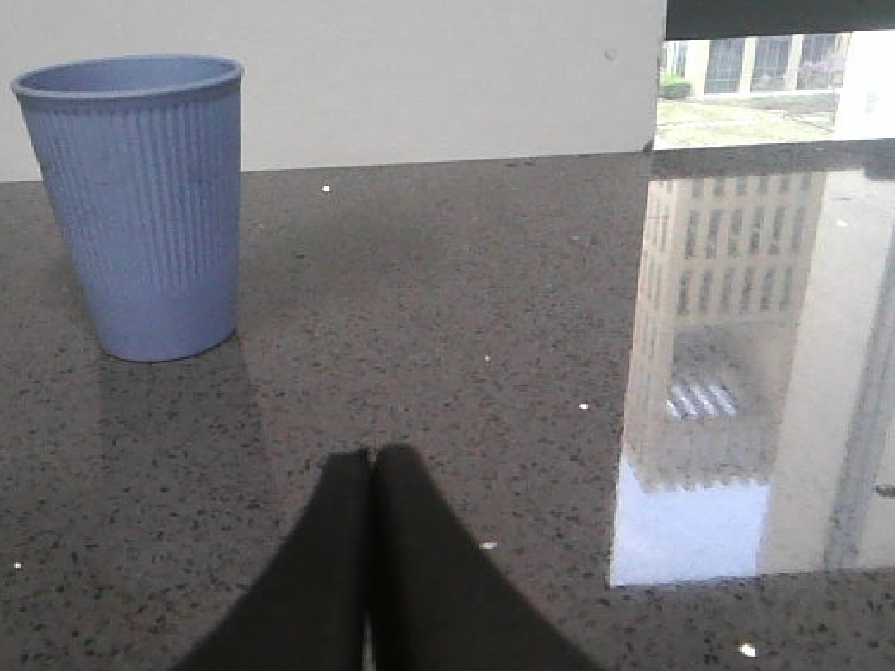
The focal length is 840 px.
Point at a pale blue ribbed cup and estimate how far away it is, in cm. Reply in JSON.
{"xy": [140, 204], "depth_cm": 29.4}
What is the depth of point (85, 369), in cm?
32.6
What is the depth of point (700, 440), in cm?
27.3
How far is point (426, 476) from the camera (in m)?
0.098
